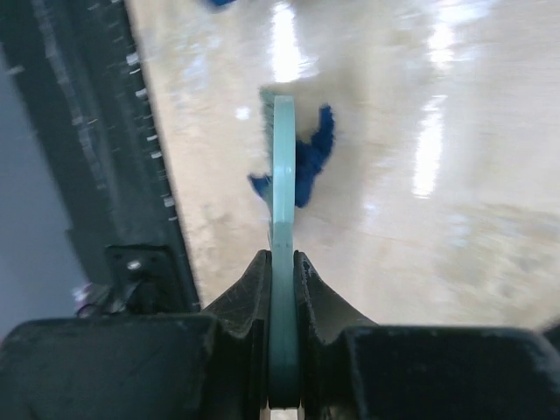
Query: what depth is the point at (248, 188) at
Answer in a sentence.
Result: Looking through the camera, the point at (248, 188) is about 0.276 m away.
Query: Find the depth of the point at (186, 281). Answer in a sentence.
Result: The estimated depth of the point at (186, 281) from the camera is 0.335 m.
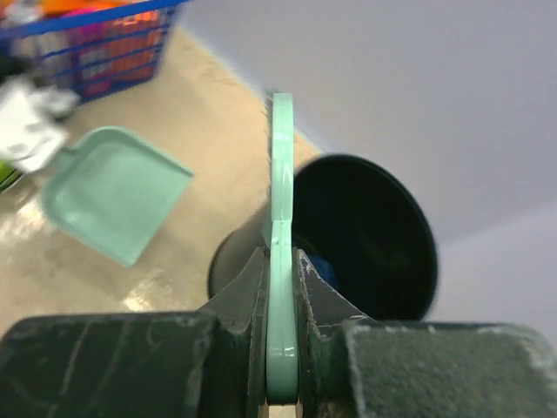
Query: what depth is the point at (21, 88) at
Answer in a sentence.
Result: Looking through the camera, the point at (21, 88) is about 0.271 m away.
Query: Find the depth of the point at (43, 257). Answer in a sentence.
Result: The estimated depth of the point at (43, 257) from the camera is 0.474 m.
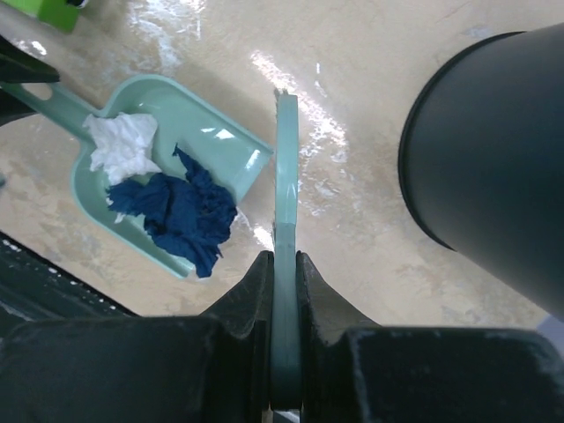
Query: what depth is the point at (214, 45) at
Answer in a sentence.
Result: Looking through the camera, the point at (214, 45) is about 0.314 m away.
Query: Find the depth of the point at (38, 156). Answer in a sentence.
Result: The estimated depth of the point at (38, 156) from the camera is 0.327 m.
